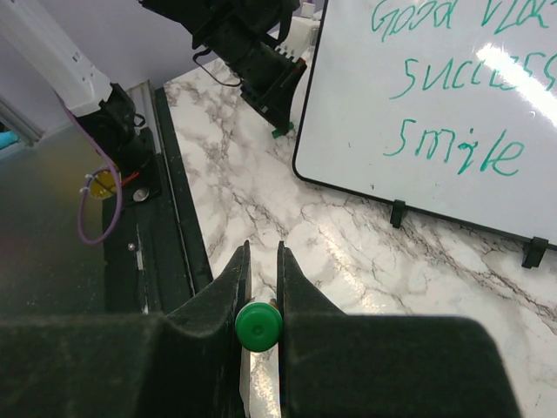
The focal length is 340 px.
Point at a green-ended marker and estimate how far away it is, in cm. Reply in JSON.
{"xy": [258, 320], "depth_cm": 7.5}
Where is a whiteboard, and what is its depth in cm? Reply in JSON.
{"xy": [430, 109], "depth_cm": 38.9}
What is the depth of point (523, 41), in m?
0.34
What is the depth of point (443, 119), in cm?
38.3
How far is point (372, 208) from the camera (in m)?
0.46
